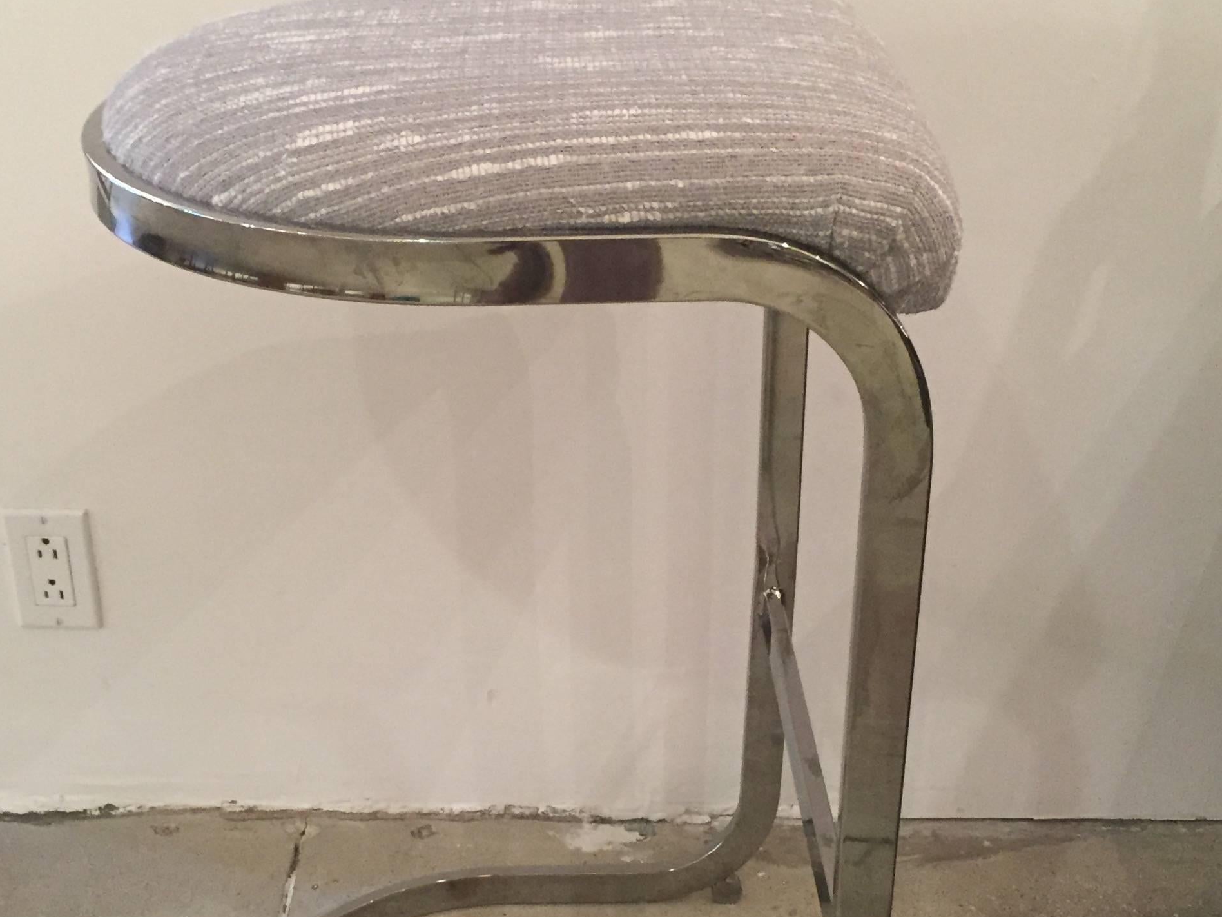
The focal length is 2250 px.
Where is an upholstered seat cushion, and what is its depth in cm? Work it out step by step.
Pixel: (557, 116)
Edges: (116, 92), (932, 140)
Apparent size = √((932 - 116)² + (140 - 92)²) = 817 px
Actual size ≈ 47.0 cm
Distance = focal length · actual size / apparent size = 2250 · 47.0 / 817 = 129.4 cm
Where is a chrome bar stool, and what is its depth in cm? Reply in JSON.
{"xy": [597, 216], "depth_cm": 127.2}
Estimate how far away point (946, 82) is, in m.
1.890
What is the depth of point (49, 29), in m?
1.887
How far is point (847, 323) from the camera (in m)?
1.323
